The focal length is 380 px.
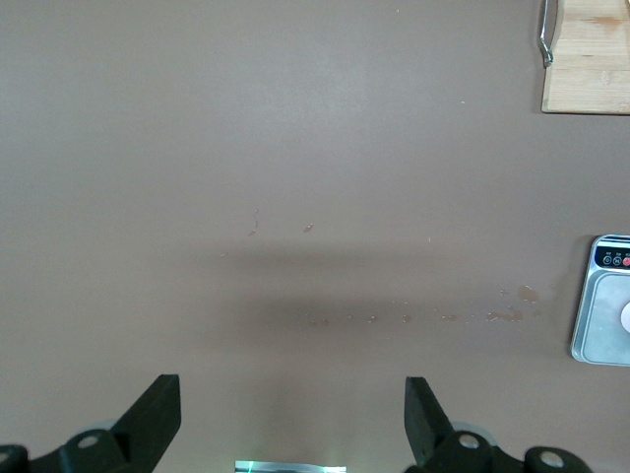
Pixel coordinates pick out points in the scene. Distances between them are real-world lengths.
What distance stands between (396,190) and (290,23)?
0.909 ft

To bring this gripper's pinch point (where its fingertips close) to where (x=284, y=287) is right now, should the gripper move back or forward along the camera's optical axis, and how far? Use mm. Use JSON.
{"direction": "forward", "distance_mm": 439}

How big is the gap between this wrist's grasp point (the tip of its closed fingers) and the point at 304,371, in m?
0.493

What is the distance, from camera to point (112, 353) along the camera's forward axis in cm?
63.4

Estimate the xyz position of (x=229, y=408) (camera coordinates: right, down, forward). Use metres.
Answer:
(-0.151, 0.287, 0.649)

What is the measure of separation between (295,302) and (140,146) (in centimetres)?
33.3

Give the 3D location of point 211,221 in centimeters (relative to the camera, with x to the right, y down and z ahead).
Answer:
(-16.4, -3.0, 58.4)

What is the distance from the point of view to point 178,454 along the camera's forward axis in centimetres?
67.0

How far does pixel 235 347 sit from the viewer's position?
2.055 ft

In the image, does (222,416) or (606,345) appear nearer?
(606,345)

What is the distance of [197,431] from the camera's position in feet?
2.165

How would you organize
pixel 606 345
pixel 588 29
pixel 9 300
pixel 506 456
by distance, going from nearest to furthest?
pixel 506 456 < pixel 588 29 < pixel 606 345 < pixel 9 300

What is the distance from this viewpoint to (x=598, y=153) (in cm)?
54.9

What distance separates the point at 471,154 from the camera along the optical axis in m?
0.555

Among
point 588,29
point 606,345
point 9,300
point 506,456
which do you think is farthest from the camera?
point 9,300

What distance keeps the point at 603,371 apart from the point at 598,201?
0.927ft

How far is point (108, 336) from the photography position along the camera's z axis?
628 mm

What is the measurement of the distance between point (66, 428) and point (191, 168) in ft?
1.690

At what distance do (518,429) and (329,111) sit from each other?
60.9 cm

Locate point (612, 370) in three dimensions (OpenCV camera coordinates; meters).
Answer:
(0.480, 0.210, 0.616)

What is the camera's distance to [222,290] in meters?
0.607

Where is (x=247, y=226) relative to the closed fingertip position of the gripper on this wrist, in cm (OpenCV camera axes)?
(-9.7, -8.5, 42.0)

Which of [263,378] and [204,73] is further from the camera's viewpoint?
[263,378]

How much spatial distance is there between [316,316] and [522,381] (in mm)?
358

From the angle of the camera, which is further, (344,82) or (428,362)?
(428,362)

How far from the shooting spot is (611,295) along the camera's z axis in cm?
55.6

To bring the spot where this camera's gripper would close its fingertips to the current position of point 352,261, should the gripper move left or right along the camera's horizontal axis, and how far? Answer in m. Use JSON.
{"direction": "right", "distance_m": 0.064}
